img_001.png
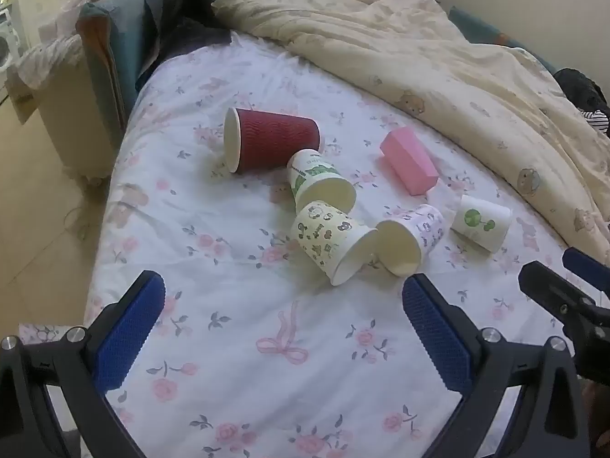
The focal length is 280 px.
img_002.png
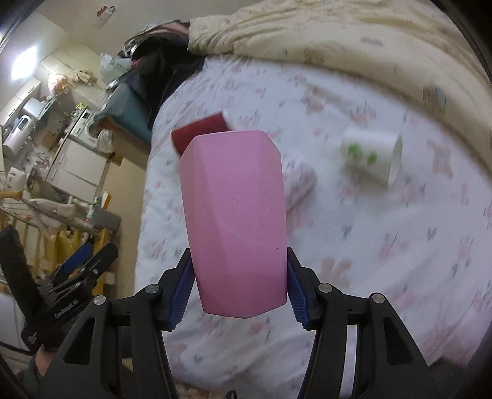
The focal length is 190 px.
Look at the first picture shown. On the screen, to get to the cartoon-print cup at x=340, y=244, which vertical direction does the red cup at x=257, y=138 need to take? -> Down.
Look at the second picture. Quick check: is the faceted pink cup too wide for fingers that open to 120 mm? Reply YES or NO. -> NO.
